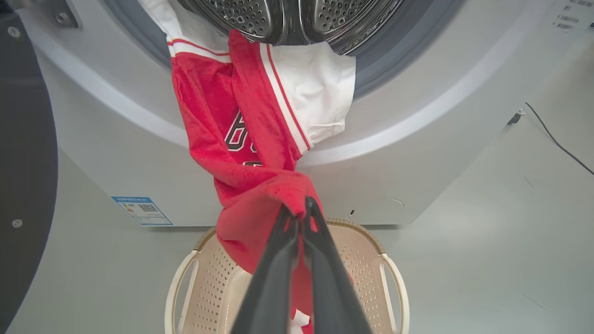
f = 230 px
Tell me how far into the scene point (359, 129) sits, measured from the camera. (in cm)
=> roughly 29.3cm
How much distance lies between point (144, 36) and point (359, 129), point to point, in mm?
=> roughly 248mm
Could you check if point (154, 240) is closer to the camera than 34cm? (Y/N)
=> N
